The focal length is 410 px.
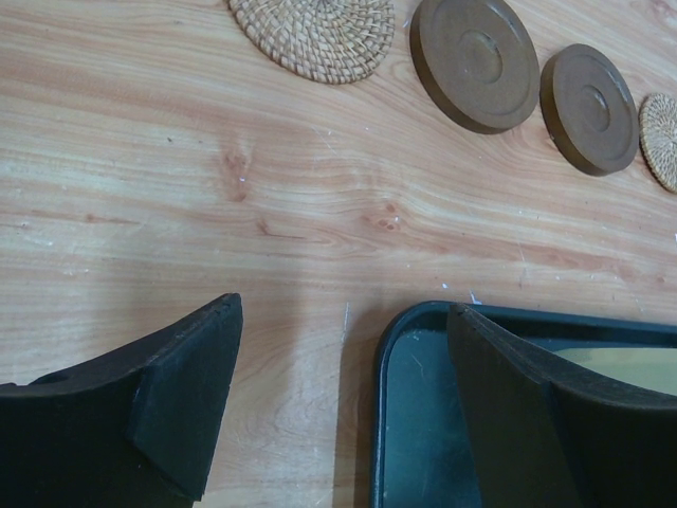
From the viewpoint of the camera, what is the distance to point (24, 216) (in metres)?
0.167

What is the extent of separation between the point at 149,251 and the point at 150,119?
0.063 metres

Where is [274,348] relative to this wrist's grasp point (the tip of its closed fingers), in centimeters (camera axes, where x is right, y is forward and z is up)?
(-3.4, 5.5, -2.6)

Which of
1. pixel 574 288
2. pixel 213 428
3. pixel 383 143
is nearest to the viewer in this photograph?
pixel 213 428

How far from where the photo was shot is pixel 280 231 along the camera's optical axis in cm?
21.4

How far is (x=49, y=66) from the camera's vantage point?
0.179 meters

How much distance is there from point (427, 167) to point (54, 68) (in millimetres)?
200

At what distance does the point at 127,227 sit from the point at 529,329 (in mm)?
237

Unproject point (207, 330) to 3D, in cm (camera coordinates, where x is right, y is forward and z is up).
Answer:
(-3.8, 11.3, -2.0)

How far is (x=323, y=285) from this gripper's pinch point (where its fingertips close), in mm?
71

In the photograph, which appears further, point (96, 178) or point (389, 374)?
point (389, 374)

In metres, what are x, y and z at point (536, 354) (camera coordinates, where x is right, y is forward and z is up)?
(0.045, 0.095, -0.022)

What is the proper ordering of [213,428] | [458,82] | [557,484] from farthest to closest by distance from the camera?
[458,82], [213,428], [557,484]

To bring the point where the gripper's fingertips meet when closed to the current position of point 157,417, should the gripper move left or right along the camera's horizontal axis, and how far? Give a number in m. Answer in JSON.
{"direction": "left", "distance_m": 0.038}

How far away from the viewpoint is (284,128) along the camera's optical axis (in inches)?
8.78

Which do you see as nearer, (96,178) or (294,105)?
(96,178)

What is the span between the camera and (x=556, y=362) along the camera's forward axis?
0.297 ft

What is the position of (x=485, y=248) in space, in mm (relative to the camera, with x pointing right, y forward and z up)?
(93, 273, 6)

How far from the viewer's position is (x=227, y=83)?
213 millimetres

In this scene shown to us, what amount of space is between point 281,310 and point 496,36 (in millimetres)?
250

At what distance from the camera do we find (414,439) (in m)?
0.228

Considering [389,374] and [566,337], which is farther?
[566,337]

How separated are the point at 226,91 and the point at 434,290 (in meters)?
0.161

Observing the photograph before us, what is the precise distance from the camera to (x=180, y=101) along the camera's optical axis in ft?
0.661

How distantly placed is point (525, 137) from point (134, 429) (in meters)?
0.313

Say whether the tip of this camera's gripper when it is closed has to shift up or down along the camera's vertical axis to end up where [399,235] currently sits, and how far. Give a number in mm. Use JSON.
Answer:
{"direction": "up", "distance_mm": 32}

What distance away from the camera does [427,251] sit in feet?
0.828
